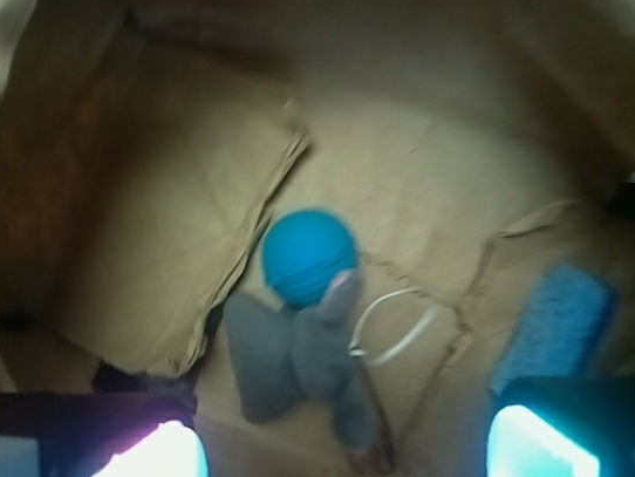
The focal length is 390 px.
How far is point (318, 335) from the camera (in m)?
0.144
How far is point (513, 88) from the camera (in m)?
0.164
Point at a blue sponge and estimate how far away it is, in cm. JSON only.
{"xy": [554, 327], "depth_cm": 15.8}
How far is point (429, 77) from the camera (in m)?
0.174
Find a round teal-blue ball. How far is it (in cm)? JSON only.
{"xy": [308, 256], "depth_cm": 14.9}
